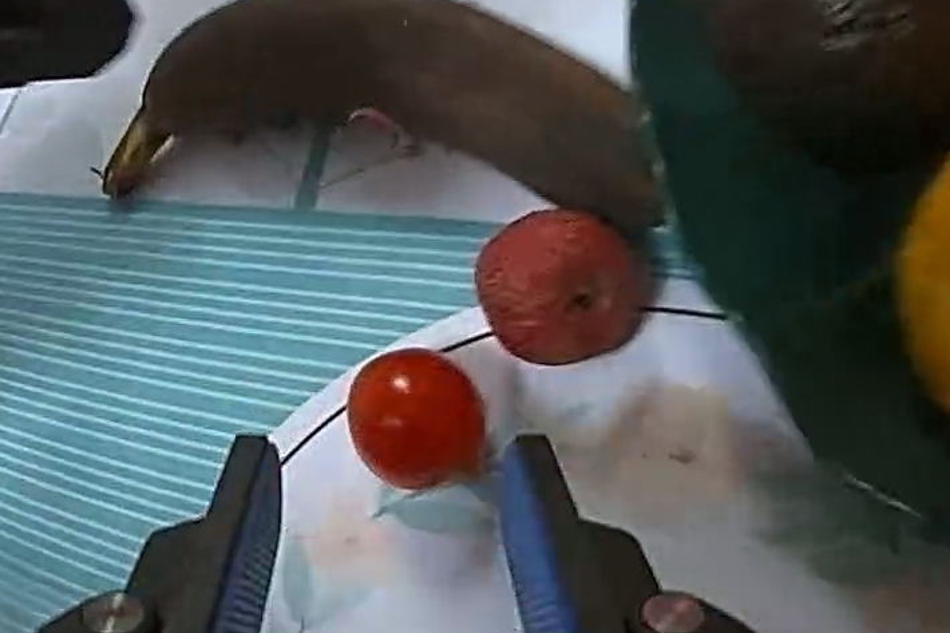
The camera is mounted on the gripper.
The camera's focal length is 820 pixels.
Q: Calculate the distance from the wrinkled red fruit at column 559, row 287 to the cherry tomato at column 419, row 426. Give it in centimetres.
A: 3.7 cm.
Q: I'm curious how wide the cherry tomato at column 419, row 426 is. Give it in centimetres.
A: 2.6 cm.
Q: In the real world, how wide is the wrinkled red fruit at column 559, row 287? Give it in centimetres.
A: 3.2 cm.
Q: How far is the avocado at column 850, row 3 from where the picture was taken? Give it in centimetres.
A: 12.4 cm.
Q: How far does the camera sit from the cherry tomato at column 419, row 426? Give it in centimetres.
A: 15.0 cm.
Q: What distance separates the wrinkled red fruit at column 559, row 287 from the camera? Give it in centimetres.
A: 14.8 cm.
